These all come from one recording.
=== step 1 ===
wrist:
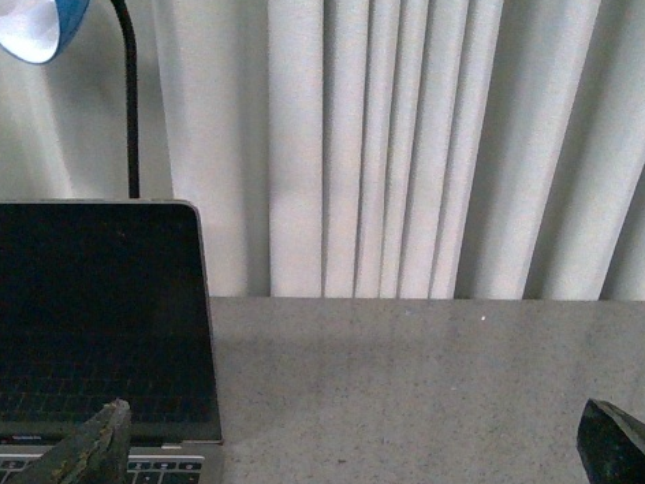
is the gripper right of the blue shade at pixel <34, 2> yes
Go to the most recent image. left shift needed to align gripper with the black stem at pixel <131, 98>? yes
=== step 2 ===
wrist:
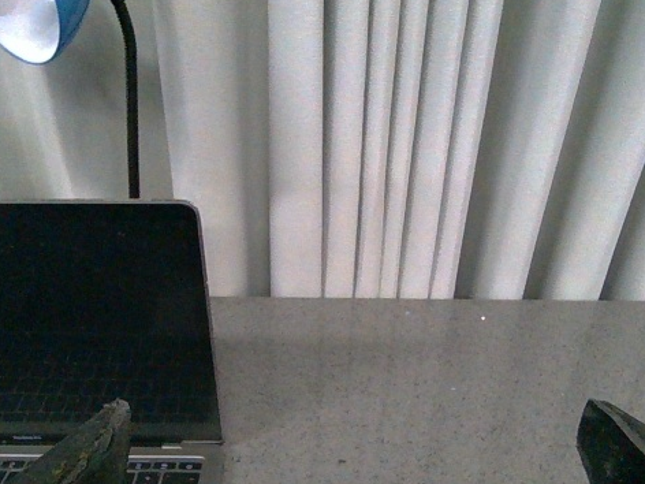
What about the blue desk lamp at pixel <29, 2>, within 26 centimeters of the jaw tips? no
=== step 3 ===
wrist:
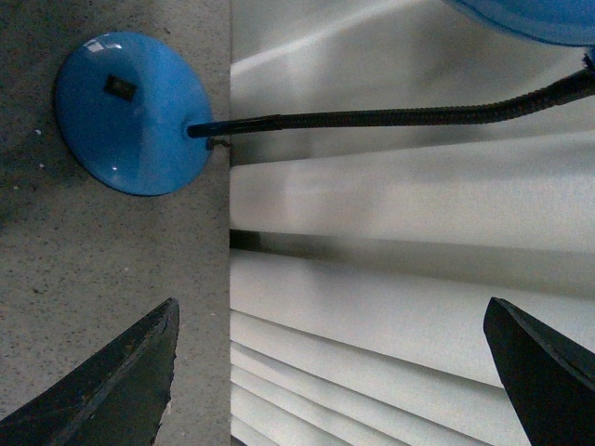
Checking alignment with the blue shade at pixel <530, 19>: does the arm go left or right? right
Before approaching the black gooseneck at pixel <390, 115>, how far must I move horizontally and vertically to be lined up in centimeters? right by 4.6 centimeters / up by 1.9 centimeters
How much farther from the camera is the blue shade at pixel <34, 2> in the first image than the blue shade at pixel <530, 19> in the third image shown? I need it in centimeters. 24.5 centimeters
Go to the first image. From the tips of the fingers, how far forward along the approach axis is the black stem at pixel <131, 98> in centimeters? about 40.1 centimeters
